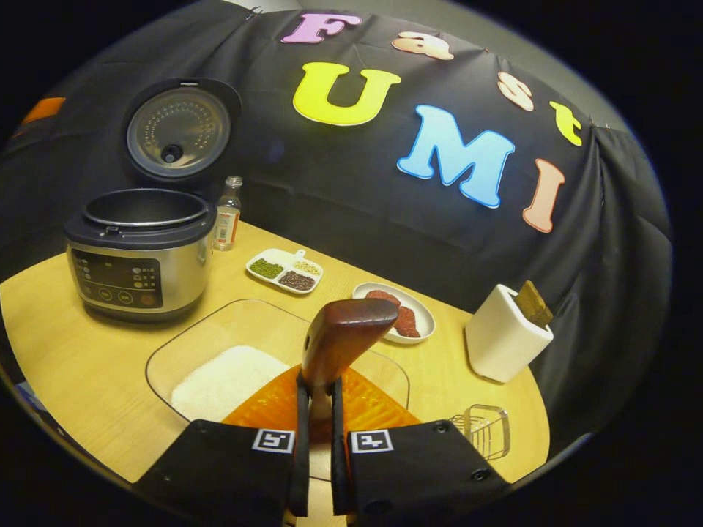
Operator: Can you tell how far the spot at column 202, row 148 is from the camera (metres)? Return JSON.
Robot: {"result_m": 0.308}
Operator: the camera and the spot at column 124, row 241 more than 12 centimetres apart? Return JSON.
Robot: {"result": true}
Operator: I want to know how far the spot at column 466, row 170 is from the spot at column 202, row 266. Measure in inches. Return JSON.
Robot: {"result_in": 32.4}
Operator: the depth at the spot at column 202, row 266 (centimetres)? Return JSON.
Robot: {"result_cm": 28.3}
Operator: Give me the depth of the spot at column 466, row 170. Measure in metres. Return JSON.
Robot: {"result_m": 0.688}
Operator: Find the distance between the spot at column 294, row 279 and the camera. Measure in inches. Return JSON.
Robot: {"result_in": 20.3}
